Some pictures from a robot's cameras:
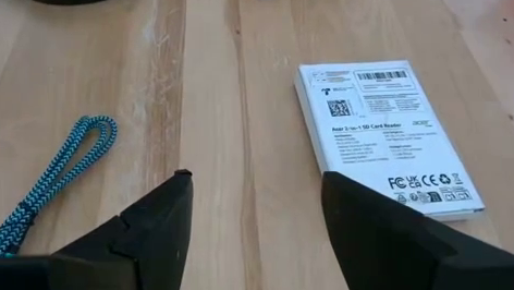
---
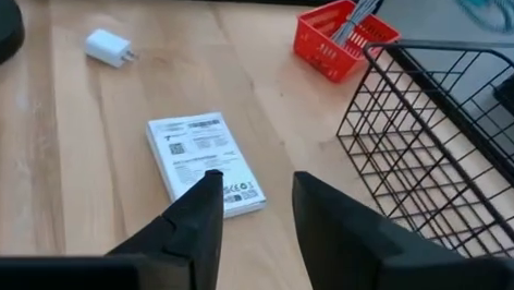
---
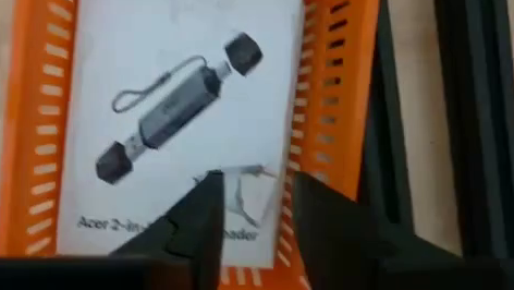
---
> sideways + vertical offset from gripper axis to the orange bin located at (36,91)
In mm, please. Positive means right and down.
-74, -24
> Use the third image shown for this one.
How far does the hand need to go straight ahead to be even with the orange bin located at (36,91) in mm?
20
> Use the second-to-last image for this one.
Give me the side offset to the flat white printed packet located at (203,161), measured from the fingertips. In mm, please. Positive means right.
-29
